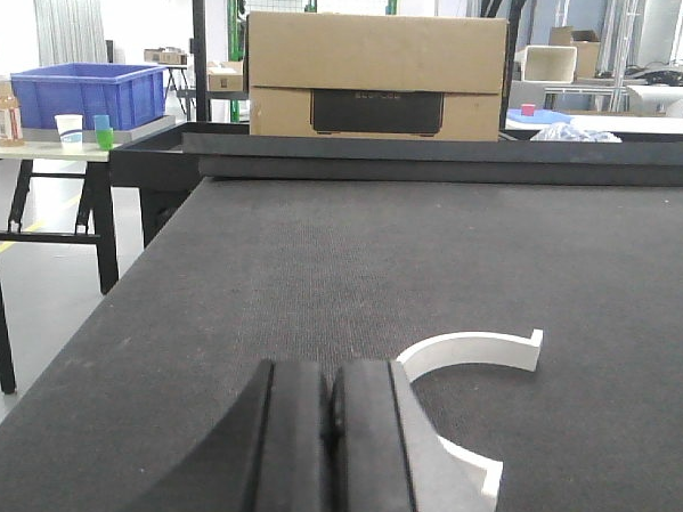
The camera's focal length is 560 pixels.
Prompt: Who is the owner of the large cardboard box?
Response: Cannot tell from the photo.

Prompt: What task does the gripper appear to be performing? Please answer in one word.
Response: Grasping

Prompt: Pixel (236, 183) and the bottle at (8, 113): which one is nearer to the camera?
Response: Pixel (236, 183).

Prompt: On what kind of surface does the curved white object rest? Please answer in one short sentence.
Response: It rests on a flat, dark grey surface.

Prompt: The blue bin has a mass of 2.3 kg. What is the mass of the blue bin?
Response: 2.3 kg

